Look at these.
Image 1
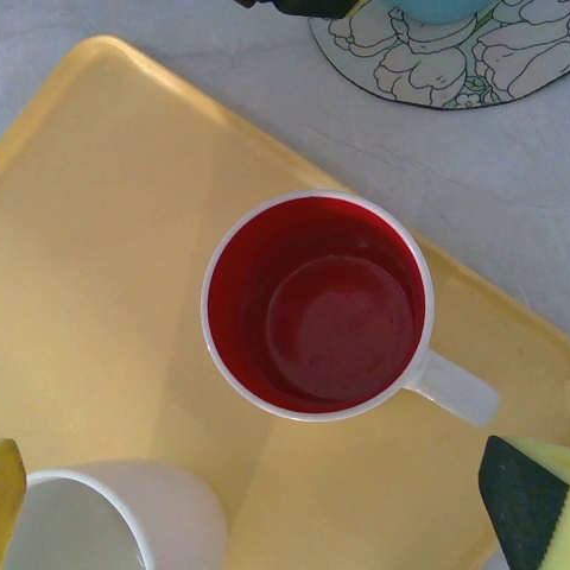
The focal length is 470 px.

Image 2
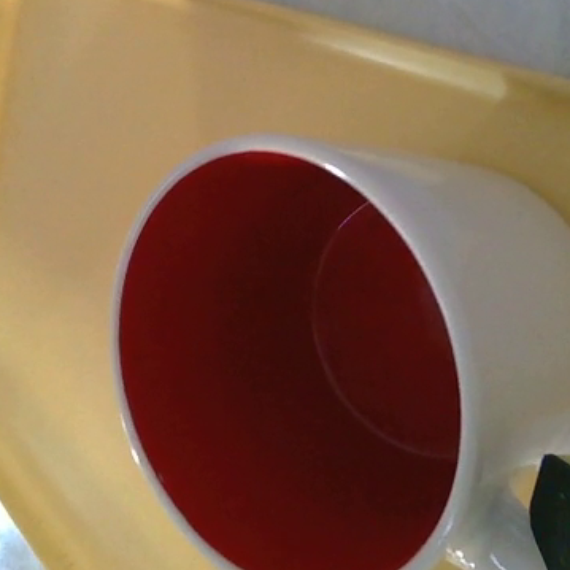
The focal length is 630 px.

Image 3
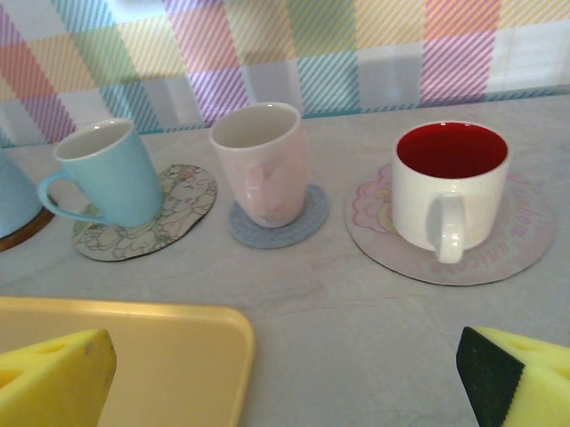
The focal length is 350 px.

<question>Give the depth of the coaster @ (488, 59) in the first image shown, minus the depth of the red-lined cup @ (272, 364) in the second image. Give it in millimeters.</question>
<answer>81 mm</answer>
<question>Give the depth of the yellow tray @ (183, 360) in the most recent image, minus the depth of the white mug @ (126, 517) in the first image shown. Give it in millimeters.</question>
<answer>115 mm</answer>
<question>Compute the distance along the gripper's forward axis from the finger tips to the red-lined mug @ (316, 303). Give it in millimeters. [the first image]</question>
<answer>145 mm</answer>
